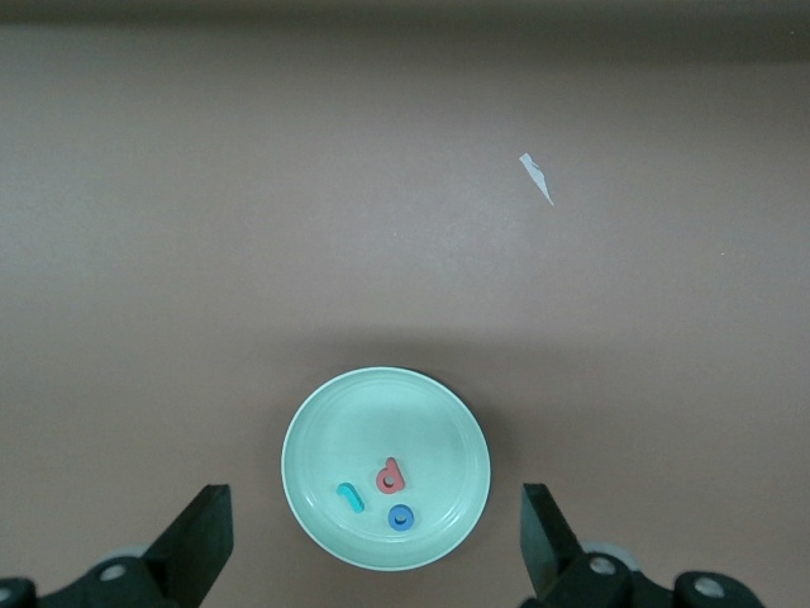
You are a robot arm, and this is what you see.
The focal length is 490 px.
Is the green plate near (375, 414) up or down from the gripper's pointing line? Down.
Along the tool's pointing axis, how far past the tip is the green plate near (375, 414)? 309 mm.
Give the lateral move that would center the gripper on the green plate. Left by 23 mm.
